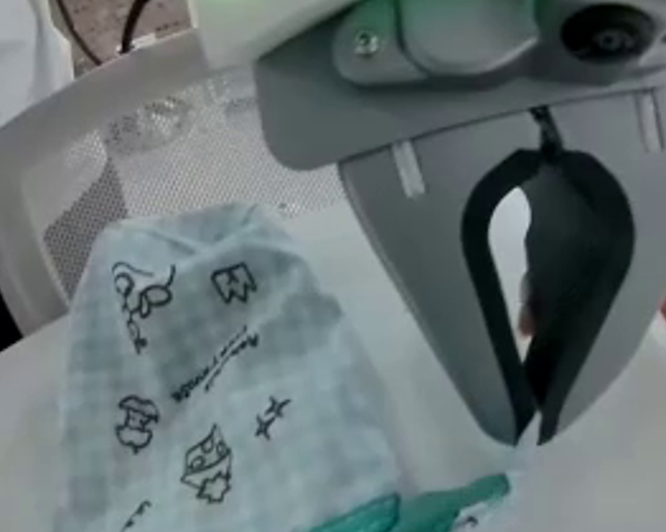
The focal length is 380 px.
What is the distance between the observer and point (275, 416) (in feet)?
0.44

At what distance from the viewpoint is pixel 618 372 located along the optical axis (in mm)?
95

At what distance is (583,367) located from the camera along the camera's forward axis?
0.321ft

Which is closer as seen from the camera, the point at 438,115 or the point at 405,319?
the point at 438,115

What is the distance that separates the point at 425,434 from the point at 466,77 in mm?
119

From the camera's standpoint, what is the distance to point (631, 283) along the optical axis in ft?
0.30

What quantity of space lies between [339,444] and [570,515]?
83 mm

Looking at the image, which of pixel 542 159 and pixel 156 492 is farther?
pixel 156 492

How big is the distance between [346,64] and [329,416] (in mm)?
108

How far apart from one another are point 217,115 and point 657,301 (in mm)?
310

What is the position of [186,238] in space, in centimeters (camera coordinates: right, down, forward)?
(-7.1, -1.5, 19.6)

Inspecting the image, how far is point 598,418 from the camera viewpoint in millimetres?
112

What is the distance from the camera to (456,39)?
0.09 m

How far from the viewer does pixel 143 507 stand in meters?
0.13

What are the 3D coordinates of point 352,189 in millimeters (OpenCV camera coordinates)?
(5, -22, 114)

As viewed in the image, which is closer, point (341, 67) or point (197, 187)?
point (341, 67)

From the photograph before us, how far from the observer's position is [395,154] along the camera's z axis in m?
0.11
